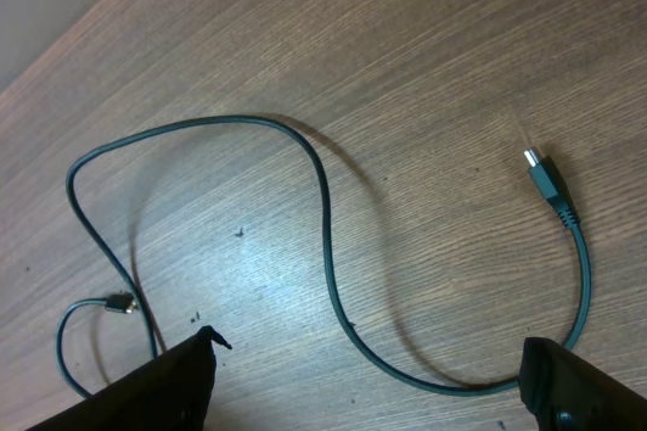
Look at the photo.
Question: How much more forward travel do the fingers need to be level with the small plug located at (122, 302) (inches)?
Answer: 9

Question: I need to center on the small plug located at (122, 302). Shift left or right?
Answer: left

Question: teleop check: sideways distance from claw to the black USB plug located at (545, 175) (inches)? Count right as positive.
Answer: 4

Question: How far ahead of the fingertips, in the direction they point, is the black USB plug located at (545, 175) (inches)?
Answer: 6

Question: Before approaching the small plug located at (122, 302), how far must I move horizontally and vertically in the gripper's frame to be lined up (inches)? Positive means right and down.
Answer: -9, 6

